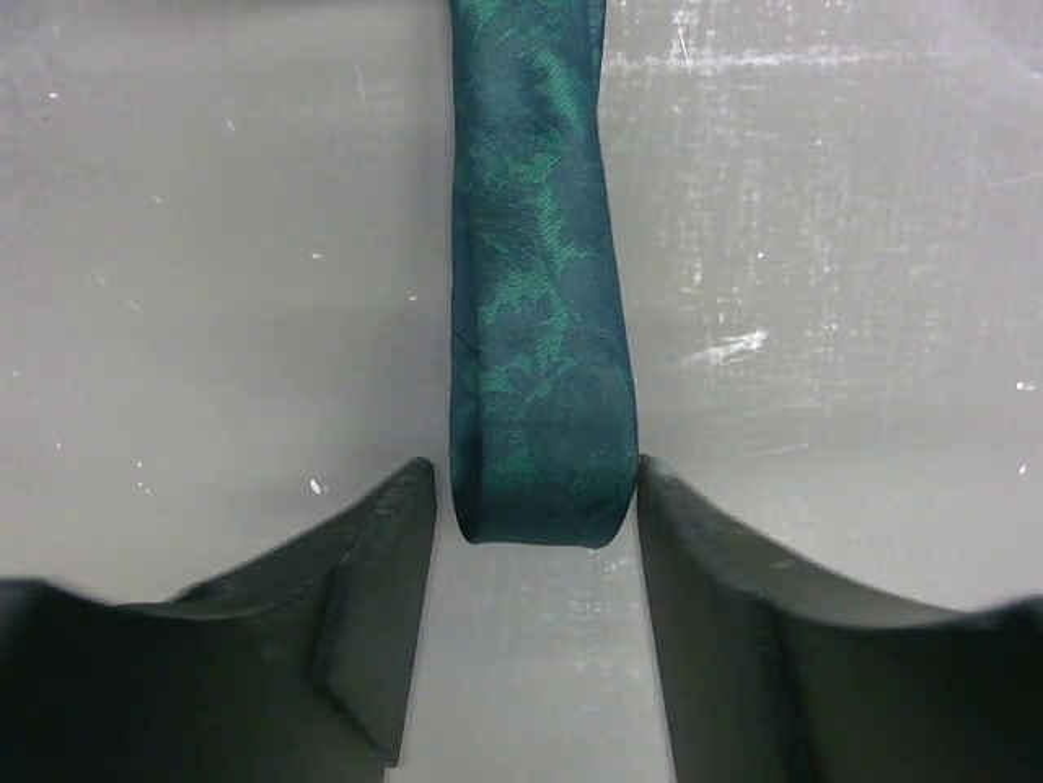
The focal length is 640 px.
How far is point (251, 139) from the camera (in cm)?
16.3
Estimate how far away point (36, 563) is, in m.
0.193
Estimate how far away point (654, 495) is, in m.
0.125
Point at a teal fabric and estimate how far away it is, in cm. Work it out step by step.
Position in the image: (541, 406)
Edges: (453, 274), (616, 274)
Apparent span = 616 - 453 = 163 px
True span ≈ 3.5 cm
Depth = focal length × true span / apparent span = 640 × 3.5 / 163 = 13.7 cm
